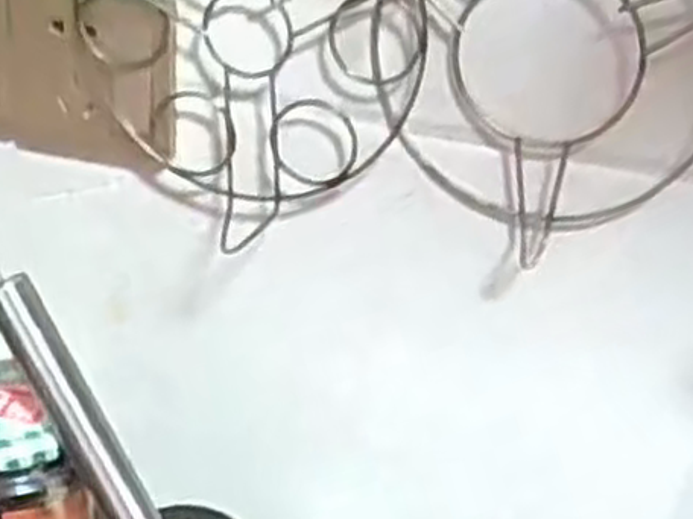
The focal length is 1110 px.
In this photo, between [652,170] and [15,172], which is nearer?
[652,170]

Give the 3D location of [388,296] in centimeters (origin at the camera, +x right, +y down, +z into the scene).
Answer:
(2.4, 2.1, 63.0)

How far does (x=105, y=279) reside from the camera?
66.0cm

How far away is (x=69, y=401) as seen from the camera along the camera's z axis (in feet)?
1.35

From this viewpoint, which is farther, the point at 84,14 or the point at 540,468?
the point at 540,468

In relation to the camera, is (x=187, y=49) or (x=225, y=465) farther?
(x=225, y=465)

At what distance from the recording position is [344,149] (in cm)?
56.5

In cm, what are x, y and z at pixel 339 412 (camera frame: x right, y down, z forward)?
(-0.4, 9.4, 67.9)

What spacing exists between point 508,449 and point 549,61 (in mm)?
251

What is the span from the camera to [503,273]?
57.2 cm

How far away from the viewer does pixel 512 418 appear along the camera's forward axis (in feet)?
2.16

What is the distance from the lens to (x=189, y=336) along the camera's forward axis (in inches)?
26.16

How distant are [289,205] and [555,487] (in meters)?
0.24

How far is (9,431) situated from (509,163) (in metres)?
0.27

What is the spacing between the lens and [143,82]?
56.8 centimetres

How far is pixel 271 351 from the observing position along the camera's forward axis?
66.5 centimetres

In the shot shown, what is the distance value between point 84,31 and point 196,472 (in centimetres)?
29.3

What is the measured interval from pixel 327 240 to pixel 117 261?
0.13m

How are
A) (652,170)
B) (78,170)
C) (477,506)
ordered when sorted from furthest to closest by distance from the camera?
(477,506) → (78,170) → (652,170)

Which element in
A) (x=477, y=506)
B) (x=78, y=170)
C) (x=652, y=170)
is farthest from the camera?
(x=477, y=506)

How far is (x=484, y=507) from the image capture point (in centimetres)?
68.2

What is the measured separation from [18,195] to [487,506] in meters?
0.34

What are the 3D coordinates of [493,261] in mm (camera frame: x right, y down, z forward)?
(78, 1, 589)
